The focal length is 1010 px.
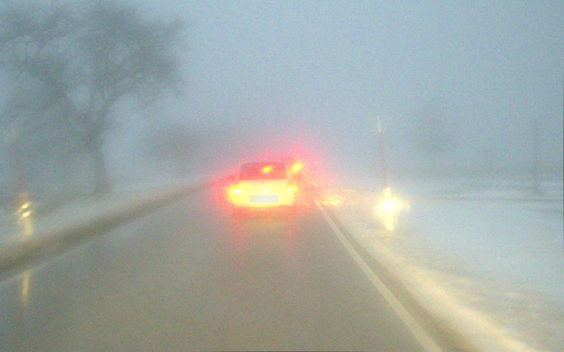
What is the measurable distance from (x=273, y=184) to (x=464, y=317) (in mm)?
14484

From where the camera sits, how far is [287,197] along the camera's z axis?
78.8 ft

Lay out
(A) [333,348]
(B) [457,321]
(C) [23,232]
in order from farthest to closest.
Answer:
(C) [23,232]
(B) [457,321]
(A) [333,348]

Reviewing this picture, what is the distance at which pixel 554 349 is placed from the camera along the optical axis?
7871 millimetres

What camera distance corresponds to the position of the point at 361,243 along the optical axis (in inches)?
716

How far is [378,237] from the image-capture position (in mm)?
18804

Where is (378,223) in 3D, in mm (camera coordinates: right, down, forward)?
(1848, 964, 18947)

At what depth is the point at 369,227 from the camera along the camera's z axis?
20.8 metres

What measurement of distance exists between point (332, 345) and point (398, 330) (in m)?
0.91

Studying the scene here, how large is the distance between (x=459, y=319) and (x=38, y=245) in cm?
887

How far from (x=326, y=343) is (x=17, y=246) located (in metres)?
9.32

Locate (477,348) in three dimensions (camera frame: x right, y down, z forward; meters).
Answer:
(1.61, 1.43, 8.19)

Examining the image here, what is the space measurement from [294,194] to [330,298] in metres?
13.2

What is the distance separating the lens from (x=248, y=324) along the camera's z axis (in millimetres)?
9299

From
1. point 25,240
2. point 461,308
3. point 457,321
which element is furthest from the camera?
point 25,240

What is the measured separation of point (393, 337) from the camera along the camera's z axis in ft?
28.0

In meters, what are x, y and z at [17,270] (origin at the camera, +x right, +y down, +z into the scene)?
(-3.61, 1.34, 13.82)

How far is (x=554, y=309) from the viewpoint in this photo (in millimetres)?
10170

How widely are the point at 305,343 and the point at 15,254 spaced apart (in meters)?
8.14

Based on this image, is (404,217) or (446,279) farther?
(404,217)

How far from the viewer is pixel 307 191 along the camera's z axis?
79.2ft

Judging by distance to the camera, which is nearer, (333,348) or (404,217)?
(333,348)

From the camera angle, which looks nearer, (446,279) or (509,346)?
(509,346)
